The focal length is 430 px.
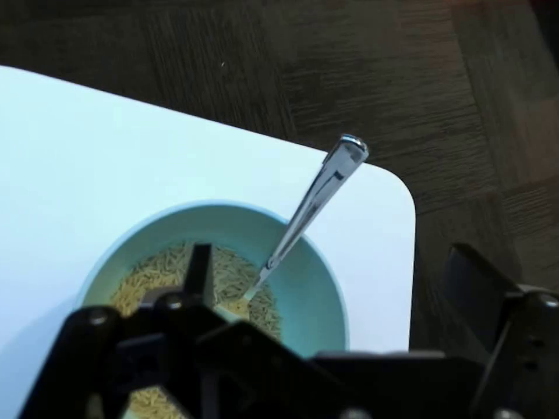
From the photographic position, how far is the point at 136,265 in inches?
10.58

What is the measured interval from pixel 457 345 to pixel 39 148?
126.1 centimetres

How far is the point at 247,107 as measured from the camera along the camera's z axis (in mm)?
1058

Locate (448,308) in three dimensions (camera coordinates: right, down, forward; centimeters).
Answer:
(47.6, 28.2, 125.4)

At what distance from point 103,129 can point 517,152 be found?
147.5 centimetres

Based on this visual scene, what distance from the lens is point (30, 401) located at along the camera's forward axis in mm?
79

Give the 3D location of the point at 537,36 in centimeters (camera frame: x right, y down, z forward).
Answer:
(88.7, -60.0, 156.0)

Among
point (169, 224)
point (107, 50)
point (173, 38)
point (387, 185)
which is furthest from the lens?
point (173, 38)

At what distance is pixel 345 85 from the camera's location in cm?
119.5

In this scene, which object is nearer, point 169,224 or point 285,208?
point 169,224

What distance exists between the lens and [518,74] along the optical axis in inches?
59.01

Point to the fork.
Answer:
(308,210)

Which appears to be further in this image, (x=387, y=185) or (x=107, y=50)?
(x=107, y=50)

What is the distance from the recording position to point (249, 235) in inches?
10.98

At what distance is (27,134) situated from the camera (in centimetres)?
25.8

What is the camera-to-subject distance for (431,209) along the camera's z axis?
1274 mm

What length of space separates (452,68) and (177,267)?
1.335 metres

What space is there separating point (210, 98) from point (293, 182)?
748mm

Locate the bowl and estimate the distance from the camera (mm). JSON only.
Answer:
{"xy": [321, 311], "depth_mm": 297}
